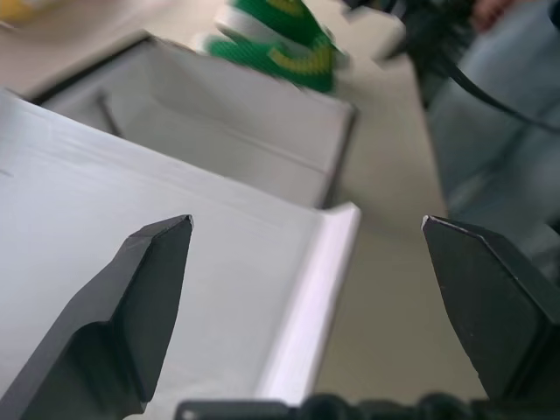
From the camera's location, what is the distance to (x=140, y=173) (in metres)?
0.175

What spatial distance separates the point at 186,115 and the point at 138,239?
0.254 metres

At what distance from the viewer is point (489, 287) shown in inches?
2.85

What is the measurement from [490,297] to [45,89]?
252 mm

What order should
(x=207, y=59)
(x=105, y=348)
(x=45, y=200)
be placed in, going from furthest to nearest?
(x=207, y=59), (x=45, y=200), (x=105, y=348)

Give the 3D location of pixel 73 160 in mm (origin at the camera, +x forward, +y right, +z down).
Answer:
(173, -105, -26)

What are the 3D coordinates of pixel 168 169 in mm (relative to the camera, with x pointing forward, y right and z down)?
(178, -58, -22)

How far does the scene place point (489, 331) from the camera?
72 millimetres

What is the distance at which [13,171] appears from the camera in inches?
6.67

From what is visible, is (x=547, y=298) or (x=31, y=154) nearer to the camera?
(x=547, y=298)

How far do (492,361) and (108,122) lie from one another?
0.906 ft

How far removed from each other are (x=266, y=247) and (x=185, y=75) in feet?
0.610

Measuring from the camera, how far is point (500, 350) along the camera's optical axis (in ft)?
0.225

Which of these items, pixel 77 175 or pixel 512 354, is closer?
pixel 512 354

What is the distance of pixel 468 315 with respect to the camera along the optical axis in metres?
0.079

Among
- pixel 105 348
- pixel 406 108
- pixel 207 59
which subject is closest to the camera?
pixel 105 348

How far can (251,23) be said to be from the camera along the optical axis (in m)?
0.341

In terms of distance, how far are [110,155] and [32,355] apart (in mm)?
138

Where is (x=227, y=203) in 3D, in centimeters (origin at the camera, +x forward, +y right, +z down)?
(17.4, -2.7, -0.4)

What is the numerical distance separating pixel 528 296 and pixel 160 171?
16.1 centimetres

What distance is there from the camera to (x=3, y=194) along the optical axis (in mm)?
165

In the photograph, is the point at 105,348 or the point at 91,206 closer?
the point at 105,348

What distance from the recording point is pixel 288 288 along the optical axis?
162mm
